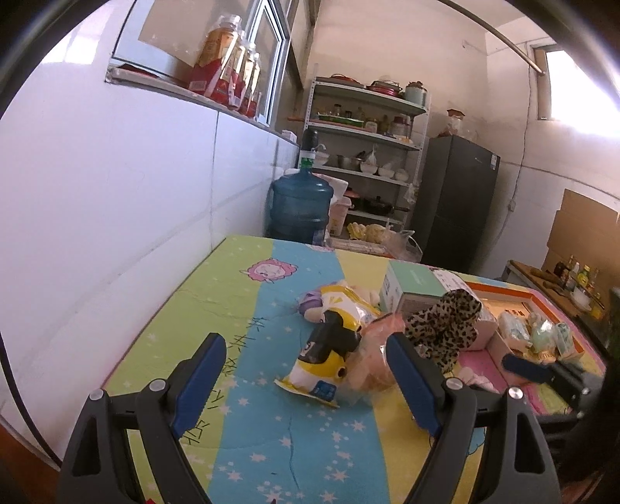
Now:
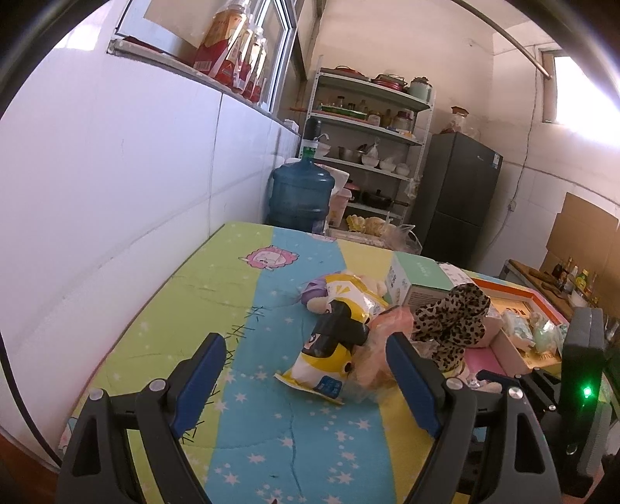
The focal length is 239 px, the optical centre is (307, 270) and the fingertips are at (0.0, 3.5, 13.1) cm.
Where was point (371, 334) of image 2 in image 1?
[362, 341]
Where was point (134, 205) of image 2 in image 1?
[140, 224]
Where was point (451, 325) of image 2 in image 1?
[444, 329]
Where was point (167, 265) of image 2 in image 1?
[172, 279]
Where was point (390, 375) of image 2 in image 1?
[382, 378]
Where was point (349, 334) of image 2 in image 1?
[341, 342]
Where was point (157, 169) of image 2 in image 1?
[160, 188]
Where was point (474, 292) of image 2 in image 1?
[465, 297]
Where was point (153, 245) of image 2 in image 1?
[158, 261]
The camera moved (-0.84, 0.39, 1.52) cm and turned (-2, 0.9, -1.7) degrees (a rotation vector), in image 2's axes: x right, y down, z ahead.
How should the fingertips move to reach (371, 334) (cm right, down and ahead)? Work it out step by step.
Match in image 1: (362, 341)
Lens distortion: small
Without the rotation = (362, 341) rotated by (2, -0.9, 1.7) degrees = (356, 333)
Shift in x = 356 − 371 = -15 px
Pixels from centre = 356 − 307 = 49 px
Depth = (focal length × move right − pixels from centre × move ahead) ÷ shift = (239 × (-0.84) − 49 × 1.52) ÷ (-15) = (-200.76 − 74.48) ÷ (-15) = -275.24 ÷ (-15) = 18.3 cm
Right of the camera ≈ 5.2 cm
Down from the camera ≈ 5.2 cm
From the fingertips = (right, down, depth) − fingertips = (5.2, 5.2, 18.3) − (0.0, 3.5, 13.1) = (5.2, 1.7, 5.2) cm
Would closing now pinch that exact spot? no
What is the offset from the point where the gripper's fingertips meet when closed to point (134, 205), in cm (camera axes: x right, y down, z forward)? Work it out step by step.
Match in image 1: (140, 224)
Lens distortion: too large to triangulate
Depth ≈ 18.7 cm
Right of the camera ≈ -17.5 cm
Down from the camera ≈ -6.6 cm
From the fingertips = (right, down, depth) − fingertips = (-17.5, -6.6, 18.7) − (0.0, 3.5, 13.1) = (-17.5, -10.1, 5.6) cm
Would closing now pinch that exact spot? no
